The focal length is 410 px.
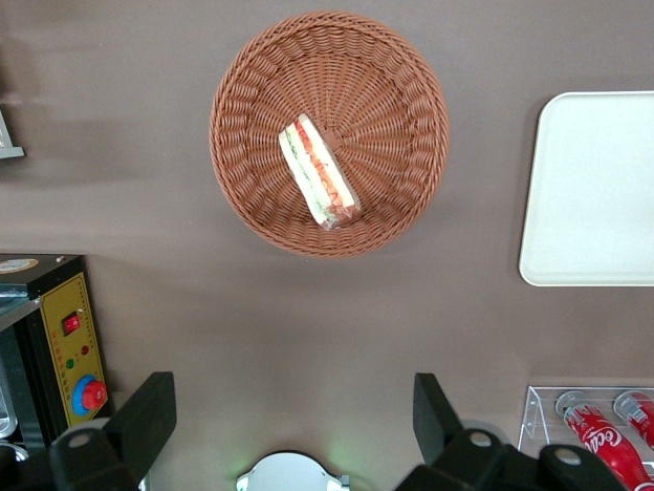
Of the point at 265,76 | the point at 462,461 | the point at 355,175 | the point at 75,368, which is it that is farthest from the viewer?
the point at 75,368

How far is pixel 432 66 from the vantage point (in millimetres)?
517

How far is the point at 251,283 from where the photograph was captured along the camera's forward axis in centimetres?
61.8

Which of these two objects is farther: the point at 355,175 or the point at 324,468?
the point at 324,468

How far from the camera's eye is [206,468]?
73.2 centimetres

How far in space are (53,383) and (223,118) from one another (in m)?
0.423

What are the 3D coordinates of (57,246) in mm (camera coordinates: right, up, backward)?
(-408, -1, -612)

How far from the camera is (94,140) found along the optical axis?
22.11 inches

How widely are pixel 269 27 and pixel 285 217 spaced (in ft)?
0.793

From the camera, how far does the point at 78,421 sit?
0.594m

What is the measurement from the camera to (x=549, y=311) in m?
0.612

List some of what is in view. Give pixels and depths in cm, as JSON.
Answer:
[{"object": "round reddish-brown basket", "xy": [241, 107], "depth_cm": 51.7}, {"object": "yellow control panel", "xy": [51, 326], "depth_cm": 53.7}, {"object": "sandwich", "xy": [318, 172], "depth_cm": 47.3}, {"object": "cream-beige tray", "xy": [597, 190], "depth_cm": 55.2}]

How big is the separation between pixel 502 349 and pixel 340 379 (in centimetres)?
26.2

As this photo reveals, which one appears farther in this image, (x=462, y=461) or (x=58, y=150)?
(x=58, y=150)

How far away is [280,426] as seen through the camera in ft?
2.288

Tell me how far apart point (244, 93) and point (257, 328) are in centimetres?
34.8

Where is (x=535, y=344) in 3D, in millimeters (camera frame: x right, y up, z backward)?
(325, -155, -630)

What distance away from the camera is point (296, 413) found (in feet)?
2.259
